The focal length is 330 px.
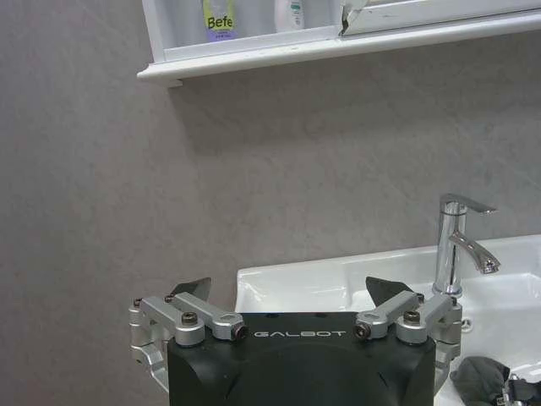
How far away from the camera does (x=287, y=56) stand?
465mm

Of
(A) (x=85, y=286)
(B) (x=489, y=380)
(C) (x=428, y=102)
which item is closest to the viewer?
(B) (x=489, y=380)

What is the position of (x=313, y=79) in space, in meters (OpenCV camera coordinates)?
(0.074, -0.226, 0.583)

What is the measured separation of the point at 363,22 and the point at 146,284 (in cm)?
62.2

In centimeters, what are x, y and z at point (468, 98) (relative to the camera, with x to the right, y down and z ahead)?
(35.4, -19.6, 59.0)

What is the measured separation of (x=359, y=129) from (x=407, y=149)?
9.9 centimetres

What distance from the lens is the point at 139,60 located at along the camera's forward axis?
0.580 meters

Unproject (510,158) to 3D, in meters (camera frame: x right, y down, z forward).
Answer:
(0.449, -0.092, 0.619)

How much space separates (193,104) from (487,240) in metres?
0.629

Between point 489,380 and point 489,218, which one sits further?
point 489,218

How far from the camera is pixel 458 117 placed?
1.963ft

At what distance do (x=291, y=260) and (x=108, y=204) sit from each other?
379mm

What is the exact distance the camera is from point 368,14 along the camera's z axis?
0.454 meters

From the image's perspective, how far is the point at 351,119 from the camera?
601 millimetres

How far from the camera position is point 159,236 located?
26.32 inches

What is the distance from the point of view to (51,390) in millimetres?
778

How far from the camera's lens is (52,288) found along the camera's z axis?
0.704 m

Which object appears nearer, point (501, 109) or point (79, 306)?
point (501, 109)

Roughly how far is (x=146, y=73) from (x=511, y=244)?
0.721 m

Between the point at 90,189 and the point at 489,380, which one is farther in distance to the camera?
the point at 90,189

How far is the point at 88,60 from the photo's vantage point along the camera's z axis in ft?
1.903

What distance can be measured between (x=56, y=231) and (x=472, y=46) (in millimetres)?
853

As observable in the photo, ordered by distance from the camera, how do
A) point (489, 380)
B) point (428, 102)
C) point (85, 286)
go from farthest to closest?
point (85, 286)
point (428, 102)
point (489, 380)
